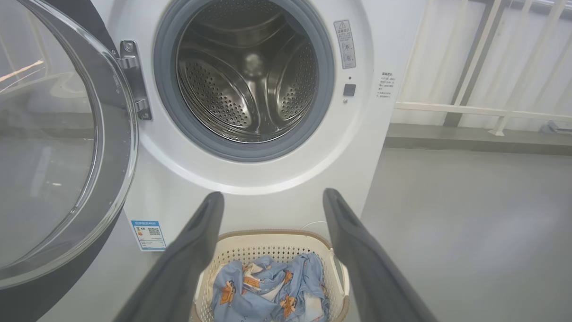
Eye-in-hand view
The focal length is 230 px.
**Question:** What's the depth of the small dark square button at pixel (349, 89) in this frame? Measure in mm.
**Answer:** ~463 millimeters.

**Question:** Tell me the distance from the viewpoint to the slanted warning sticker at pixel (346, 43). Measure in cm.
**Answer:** ~42.5 centimeters.

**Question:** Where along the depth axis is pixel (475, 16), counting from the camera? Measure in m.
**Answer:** ~1.264 meters.

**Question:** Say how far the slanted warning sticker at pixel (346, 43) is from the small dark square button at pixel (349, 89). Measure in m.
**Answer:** ~0.082 meters.

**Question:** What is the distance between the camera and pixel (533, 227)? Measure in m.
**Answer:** ~0.835 meters.

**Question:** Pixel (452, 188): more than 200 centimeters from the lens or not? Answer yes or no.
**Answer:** No.

